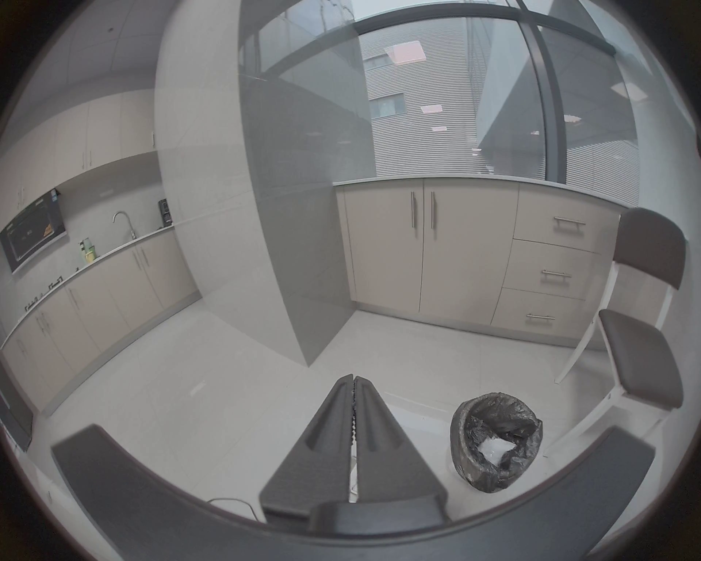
### How far into the scene is the point at x=206, y=274, counting from the camera?
Approximately 1023 mm

### i need the depth for the point at x=302, y=359
Approximately 857 mm

### Work out how far the point at x=452, y=385 is from the camera's viewpoint.
Approximately 685 mm

